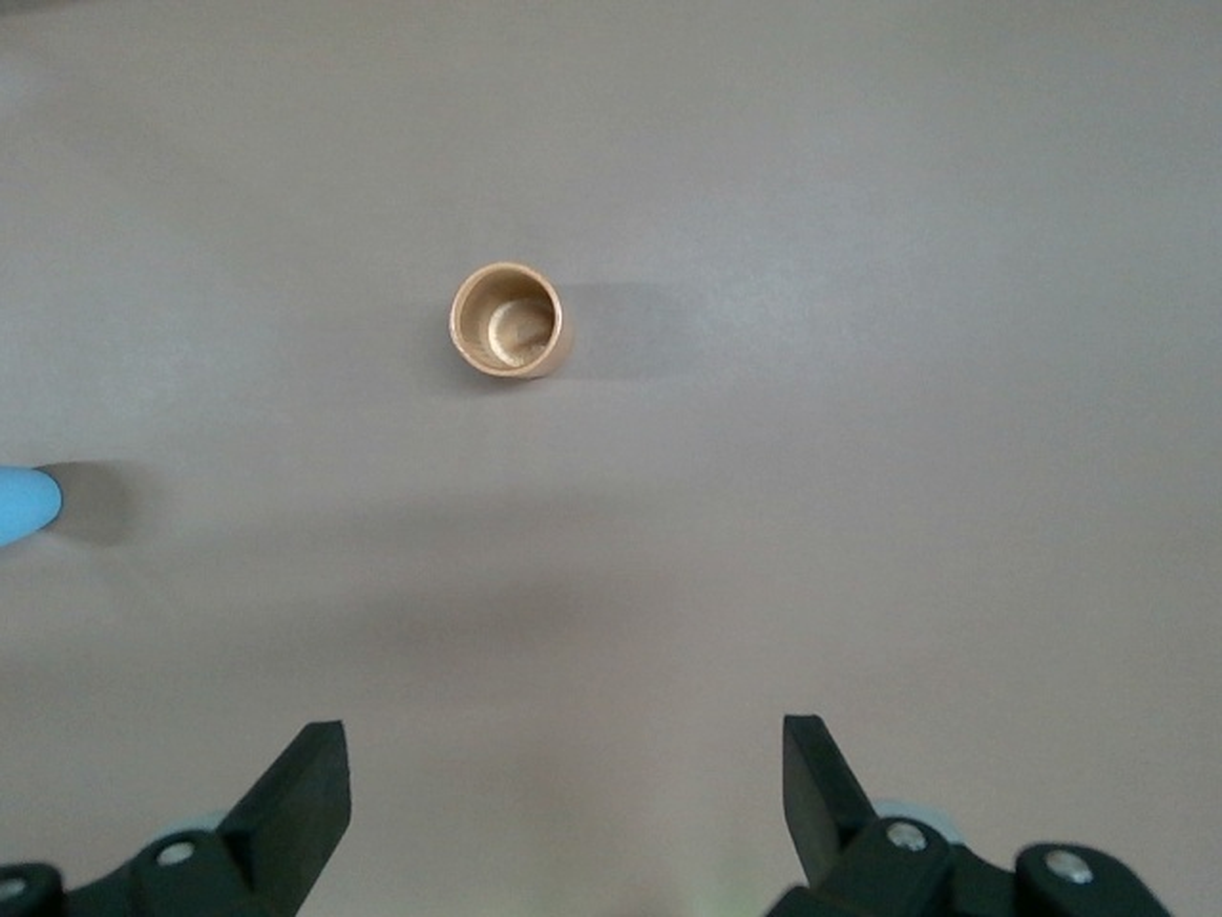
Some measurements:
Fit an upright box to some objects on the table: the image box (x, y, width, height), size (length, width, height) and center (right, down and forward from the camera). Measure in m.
wooden cup: [449, 262, 124, 116], [0.088, 0.080, 0.126], [-0.073, -0.107, 0.593] m

